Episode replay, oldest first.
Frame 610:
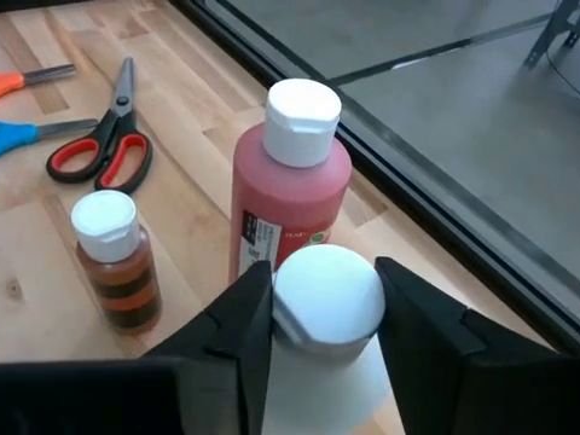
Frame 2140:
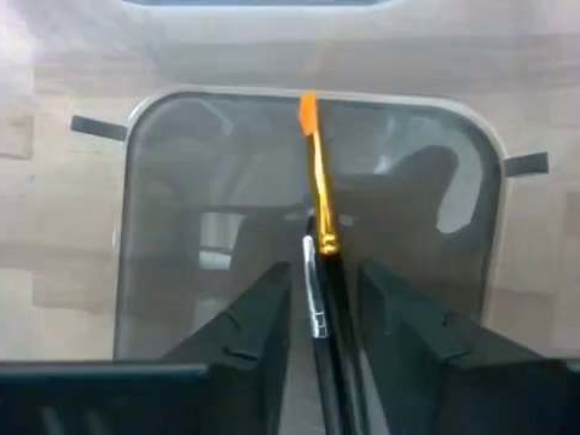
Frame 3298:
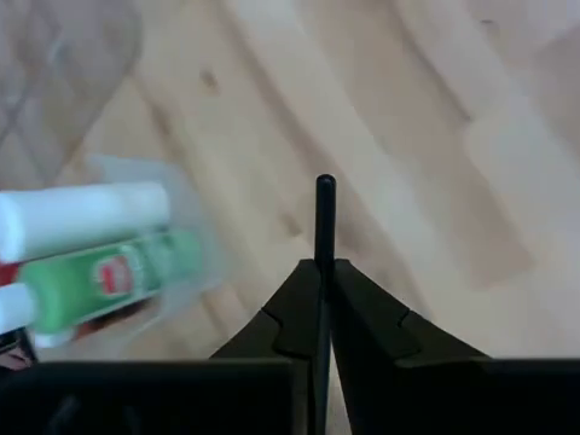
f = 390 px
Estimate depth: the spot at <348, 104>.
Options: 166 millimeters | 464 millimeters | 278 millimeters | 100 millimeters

278 millimeters

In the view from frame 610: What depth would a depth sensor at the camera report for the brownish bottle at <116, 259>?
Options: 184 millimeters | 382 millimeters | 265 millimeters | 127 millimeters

184 millimeters

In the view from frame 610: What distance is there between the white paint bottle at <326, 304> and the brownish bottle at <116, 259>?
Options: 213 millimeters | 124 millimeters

124 millimeters

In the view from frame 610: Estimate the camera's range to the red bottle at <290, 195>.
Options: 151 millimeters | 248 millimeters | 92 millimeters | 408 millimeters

151 millimeters

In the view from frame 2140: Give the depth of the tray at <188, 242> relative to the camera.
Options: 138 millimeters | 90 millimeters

138 millimeters

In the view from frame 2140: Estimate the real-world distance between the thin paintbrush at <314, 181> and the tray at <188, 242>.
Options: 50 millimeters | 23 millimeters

50 millimeters

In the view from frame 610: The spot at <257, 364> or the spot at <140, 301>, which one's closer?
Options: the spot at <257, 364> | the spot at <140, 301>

the spot at <257, 364>

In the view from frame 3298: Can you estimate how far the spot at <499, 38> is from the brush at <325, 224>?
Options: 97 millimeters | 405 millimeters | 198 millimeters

198 millimeters

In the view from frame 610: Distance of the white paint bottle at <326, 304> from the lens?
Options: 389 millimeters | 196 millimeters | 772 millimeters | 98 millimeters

98 millimeters

